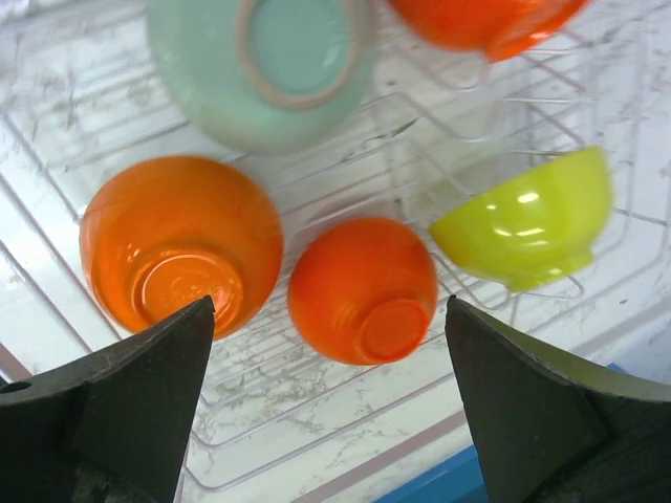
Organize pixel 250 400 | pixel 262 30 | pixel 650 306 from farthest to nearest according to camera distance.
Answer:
pixel 650 306
pixel 250 400
pixel 262 30

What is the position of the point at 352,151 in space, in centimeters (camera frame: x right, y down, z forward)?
(1.3, -7.0, 28.6)

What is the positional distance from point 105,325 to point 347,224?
0.588ft

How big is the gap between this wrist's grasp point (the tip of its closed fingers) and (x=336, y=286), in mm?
102

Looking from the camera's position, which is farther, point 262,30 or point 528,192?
point 528,192

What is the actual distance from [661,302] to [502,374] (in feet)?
1.713

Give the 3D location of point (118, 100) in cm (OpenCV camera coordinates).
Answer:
(-12.1, -8.6, 22.9)

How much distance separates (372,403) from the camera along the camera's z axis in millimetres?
394

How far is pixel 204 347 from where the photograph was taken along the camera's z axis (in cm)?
14.1

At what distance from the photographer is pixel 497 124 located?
315 millimetres

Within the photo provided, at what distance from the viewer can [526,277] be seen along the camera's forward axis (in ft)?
0.774

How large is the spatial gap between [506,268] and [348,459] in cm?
28.4

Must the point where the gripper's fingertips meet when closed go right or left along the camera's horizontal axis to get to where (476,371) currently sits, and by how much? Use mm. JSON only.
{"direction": "right", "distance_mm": 43}

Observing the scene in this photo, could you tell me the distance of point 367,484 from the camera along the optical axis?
17.42 inches

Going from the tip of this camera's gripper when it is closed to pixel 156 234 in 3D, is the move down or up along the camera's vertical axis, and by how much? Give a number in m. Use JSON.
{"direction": "up", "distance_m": 0.030}

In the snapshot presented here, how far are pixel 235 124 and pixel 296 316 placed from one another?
0.133 meters

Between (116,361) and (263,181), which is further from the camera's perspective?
(263,181)

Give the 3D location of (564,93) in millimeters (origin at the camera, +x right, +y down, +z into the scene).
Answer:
(184, -127, 324)

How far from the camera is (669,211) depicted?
424 millimetres

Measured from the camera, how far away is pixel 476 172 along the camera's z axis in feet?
1.071

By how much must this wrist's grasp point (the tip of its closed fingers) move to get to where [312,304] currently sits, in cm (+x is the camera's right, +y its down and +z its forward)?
(-1.1, 1.2, 10.9)

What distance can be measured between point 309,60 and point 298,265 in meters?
0.136

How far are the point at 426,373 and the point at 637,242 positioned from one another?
26.5 centimetres

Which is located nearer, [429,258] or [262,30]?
[262,30]

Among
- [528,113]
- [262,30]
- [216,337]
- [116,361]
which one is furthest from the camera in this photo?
[528,113]

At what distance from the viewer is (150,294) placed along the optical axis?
0.656ft

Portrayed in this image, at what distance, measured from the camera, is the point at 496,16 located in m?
0.172
